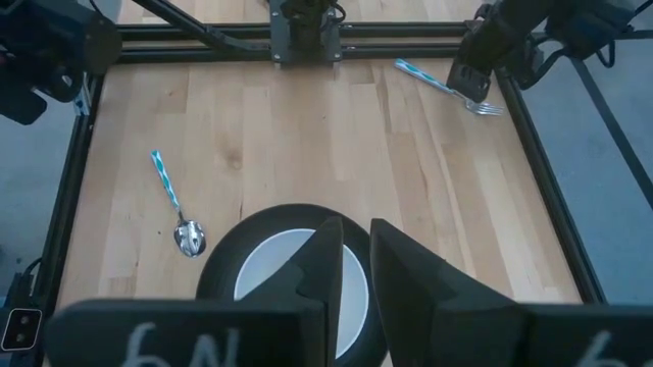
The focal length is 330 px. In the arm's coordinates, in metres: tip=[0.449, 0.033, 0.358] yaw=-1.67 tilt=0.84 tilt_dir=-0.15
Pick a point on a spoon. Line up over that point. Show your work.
Spoon: pixel (189, 233)
Where the gripper would land: (320, 324)
Error right in the picture ≈ -0.186 m
Error up in the picture ≈ 0.116 m
Picture right, in the arm's axes = (cos(yaw), sin(yaw)) = (cos(-1.67), sin(-1.67)) = (-0.099, -0.995)
Picture up, in the arm's axes = (-sin(yaw), cos(yaw)) = (0.995, -0.099)
Move = error right · picture right + error up · picture up = -0.186 · (-0.099, -0.995) + 0.116 · (0.995, -0.099) = (0.134, 0.174) m
Target = tip + move = (0.449, 0.033) + (0.134, 0.174) = (0.583, 0.207) m
Distance to move = √(0.134² + 0.174²) = 0.220 m
Already lined up (within 0.02 m)? 0.220 ≥ 0.02, so no
